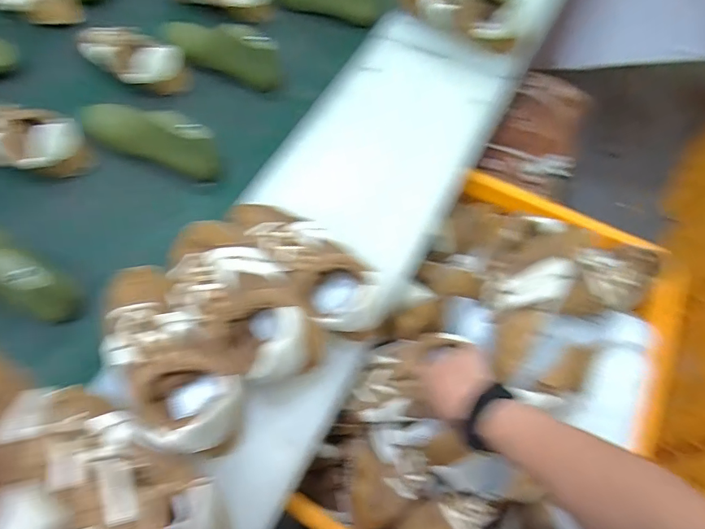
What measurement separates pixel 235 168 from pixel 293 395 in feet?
1.25

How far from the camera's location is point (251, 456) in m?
0.47

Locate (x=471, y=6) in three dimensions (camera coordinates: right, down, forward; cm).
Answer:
(19.7, -43.3, 78.6)

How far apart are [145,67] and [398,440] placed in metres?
0.70

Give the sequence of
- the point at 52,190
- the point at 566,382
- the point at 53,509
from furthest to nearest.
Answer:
the point at 52,190 → the point at 566,382 → the point at 53,509

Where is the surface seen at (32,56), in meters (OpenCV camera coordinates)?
(-0.619, -0.403, 0.832)

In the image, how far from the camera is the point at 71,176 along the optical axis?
0.68 meters

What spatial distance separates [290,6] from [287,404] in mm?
783

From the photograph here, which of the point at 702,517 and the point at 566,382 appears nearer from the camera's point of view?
the point at 702,517

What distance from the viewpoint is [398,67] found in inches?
31.18

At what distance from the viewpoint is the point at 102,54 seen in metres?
0.76

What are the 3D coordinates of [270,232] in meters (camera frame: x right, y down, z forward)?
(-0.101, -0.039, 0.552)

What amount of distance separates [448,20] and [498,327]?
54.1 centimetres

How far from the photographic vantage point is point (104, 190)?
68.5cm

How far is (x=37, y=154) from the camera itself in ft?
2.08

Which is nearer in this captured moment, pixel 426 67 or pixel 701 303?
pixel 426 67

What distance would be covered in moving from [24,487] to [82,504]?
23 mm

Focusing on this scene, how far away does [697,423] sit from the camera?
1.02 m

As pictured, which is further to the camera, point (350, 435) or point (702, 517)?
point (350, 435)

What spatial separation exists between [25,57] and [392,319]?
85.5 cm

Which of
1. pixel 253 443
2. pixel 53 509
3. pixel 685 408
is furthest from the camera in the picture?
pixel 685 408

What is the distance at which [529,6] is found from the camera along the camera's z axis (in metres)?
0.92

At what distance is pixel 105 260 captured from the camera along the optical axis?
677mm
